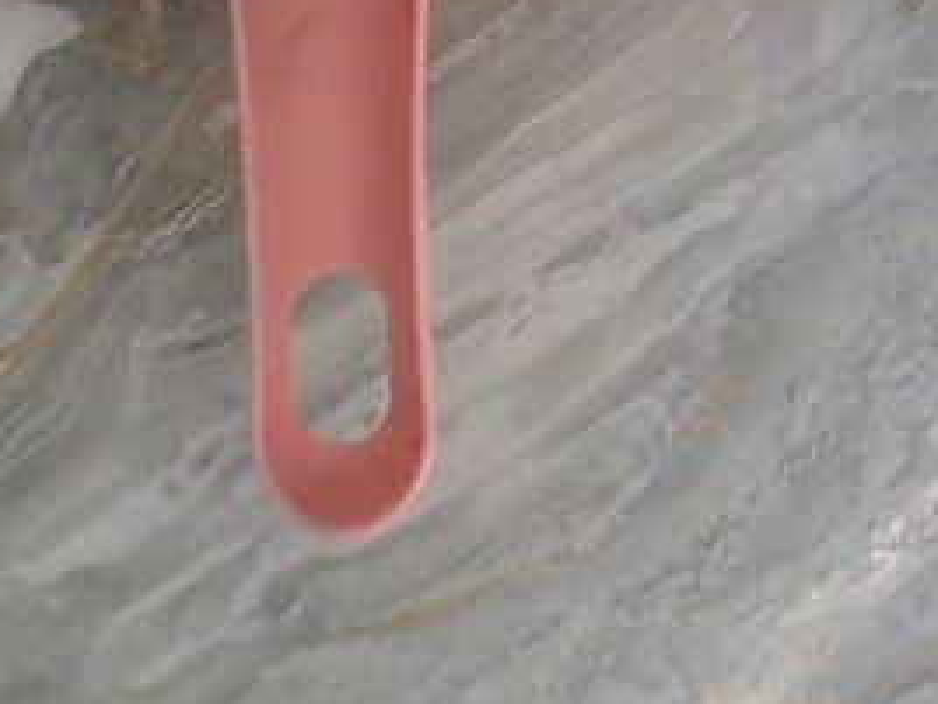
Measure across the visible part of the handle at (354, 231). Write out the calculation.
Actual size ≈ 2.4 cm
Endpoints: (250, 233), (425, 230)
Apparent size = √((425 − 250)² + (233 − 230)²) = 175 px
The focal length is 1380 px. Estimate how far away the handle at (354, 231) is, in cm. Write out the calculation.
Depth = focal length × actual size ÷ apparent size = 1380 × 2.4 ÷ 175 = 18.9 cm
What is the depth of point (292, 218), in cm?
18.8
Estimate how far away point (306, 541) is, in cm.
22.8
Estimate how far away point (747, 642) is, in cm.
23.3
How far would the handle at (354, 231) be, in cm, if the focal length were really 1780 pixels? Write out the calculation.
Depth = focal length × actual size ÷ apparent size = 1780 × 2.4 ÷ 175 = 24.4 cm
